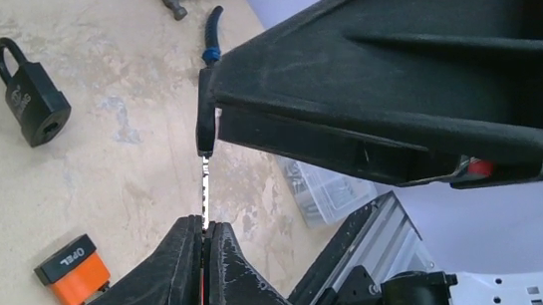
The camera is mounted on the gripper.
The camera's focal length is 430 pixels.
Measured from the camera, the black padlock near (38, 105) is 13 in away.
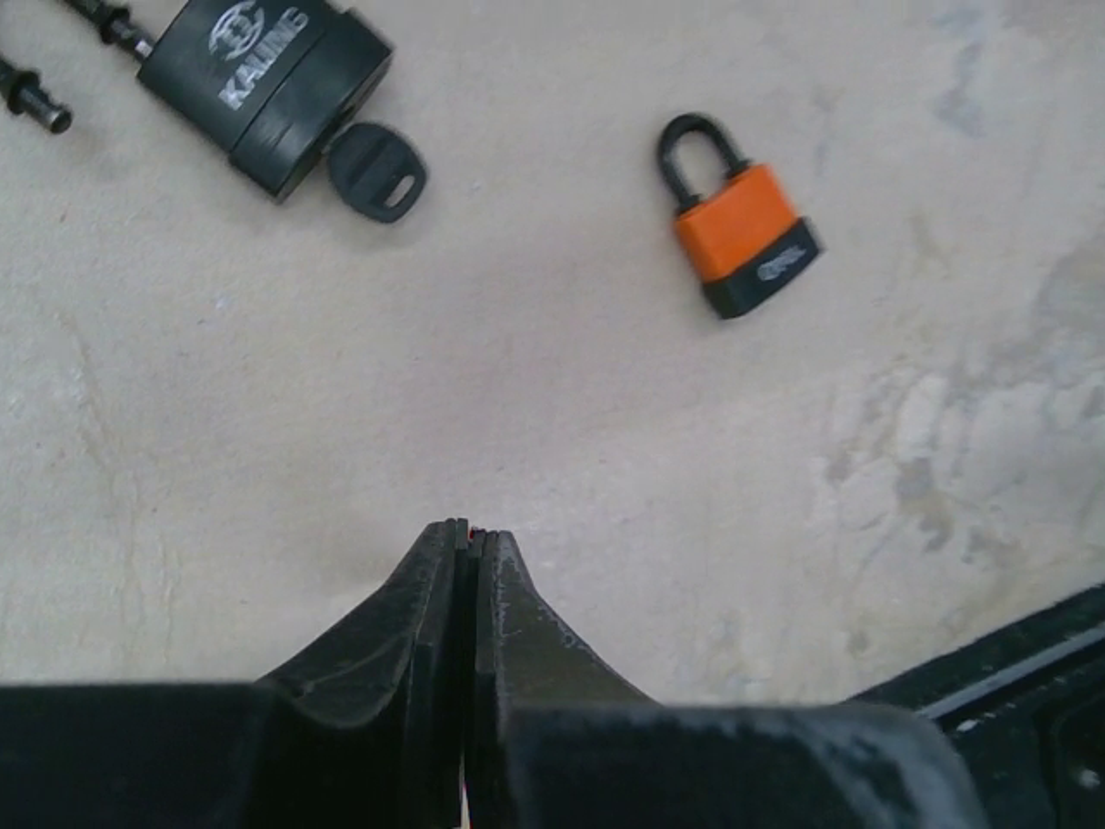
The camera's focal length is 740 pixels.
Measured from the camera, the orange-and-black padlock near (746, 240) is 11 in away.
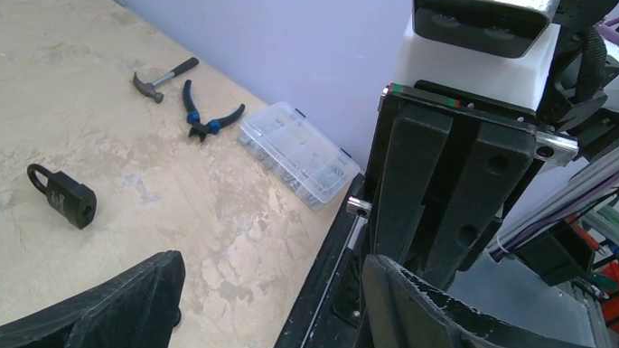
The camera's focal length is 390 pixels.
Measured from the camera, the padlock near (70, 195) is 17 in away.
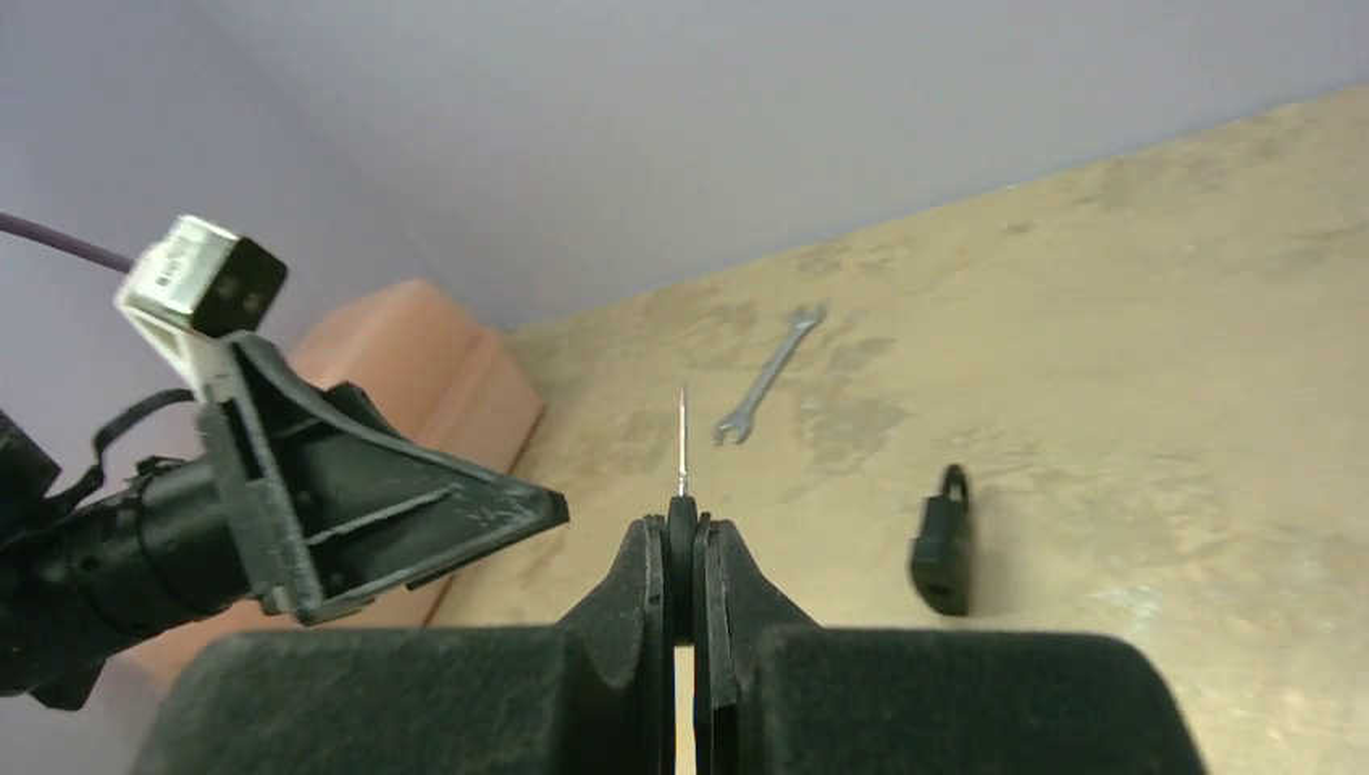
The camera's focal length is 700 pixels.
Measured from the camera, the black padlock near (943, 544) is 15 in away.
